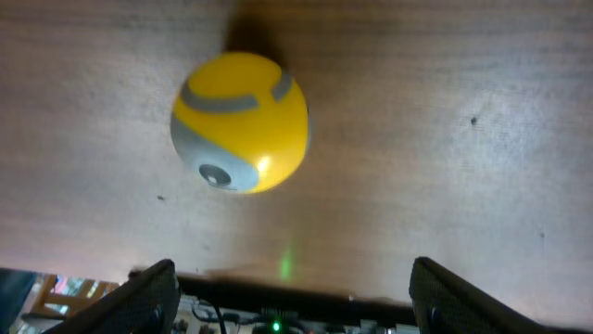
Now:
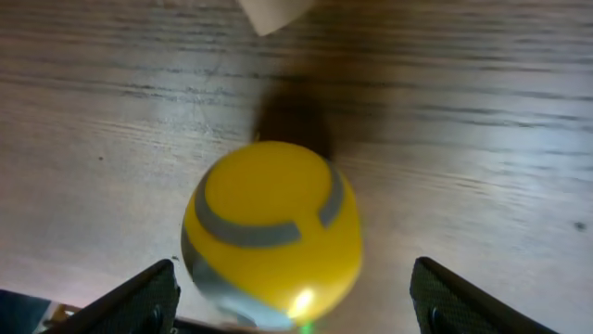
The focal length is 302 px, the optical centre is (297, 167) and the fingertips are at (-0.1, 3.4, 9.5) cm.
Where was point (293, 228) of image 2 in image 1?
[252, 99]
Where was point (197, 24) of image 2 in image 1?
out of view
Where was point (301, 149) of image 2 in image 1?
[260, 56]
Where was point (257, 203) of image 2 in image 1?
[227, 88]
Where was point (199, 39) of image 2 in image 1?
out of view
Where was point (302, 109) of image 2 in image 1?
[260, 30]
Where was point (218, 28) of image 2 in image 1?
out of view
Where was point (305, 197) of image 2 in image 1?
[262, 82]
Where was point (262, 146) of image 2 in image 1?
[230, 55]
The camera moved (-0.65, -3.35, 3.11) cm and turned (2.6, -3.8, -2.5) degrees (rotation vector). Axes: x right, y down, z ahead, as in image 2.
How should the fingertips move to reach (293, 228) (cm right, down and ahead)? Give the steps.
Match in image 1: (252, 99)
Lens distortion: small
Without the rotation = (252, 99) rotated by (-2.6, 3.8, 2.5) degrees = (275, 112)
Parallax in y = 112 - 228 = -116 px
Pixels from centre = 112 - 167 = -55 px
Depth = (focal length * move down - pixels from centre * move ahead) / parallax = (302 * (-3.35) - (-55) * 3.11) / (-116) = (-1011.7 - (-171.05)) / (-116) = -840.65 / (-116) = 7.2 cm
Right of the camera = (x - centre x) * depth / focal length = (293 - 297) * 7.2 / 302 = -0.1 cm
Down from the camera = (y - centre y) * depth / focal length = (228 - 167) * 7.2 / 302 = 1.5 cm
From the fingertips = (right, down, depth) - fingertips = (-0.1, 1.5, 7.2) - (-0.1, 3.4, 9.5) = (0.0, -1.9, -2.3) cm
Would the fingertips close on that exact spot? no
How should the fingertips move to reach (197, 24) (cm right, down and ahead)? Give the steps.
Match in image 1: out of view, so can't triangulate
Depth by eye ≈ 8.5 cm
Right of the camera = (x - centre x) * depth / focal length = (197 - 297) * 8.5 / 302 = -2.8 cm
Down from the camera = (y - centre y) * depth / focal length = (24 - 167) * 8.5 / 302 = -4.0 cm
From the fingertips = (right, down, depth) - fingertips = (-2.8, -4.0, 8.5) - (-0.1, 3.4, 9.5) = (-2.7, -7.4, -1.0) cm
Would the fingertips close on that exact spot? no
